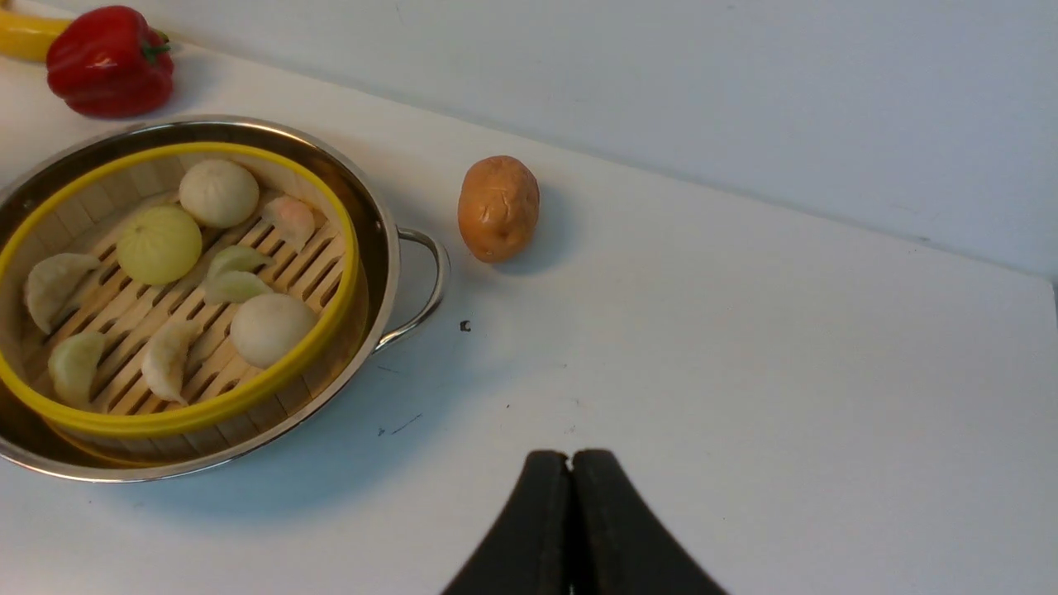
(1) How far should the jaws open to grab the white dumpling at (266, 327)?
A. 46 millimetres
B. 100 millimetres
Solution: A. 46 millimetres
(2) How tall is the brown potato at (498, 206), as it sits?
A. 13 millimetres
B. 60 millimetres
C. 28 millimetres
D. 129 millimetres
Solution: B. 60 millimetres
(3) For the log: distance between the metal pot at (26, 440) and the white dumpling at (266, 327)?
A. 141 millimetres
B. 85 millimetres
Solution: A. 141 millimetres
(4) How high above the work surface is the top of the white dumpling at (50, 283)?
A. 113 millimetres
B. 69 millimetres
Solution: B. 69 millimetres
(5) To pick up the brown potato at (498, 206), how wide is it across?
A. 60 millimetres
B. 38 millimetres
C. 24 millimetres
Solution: A. 60 millimetres
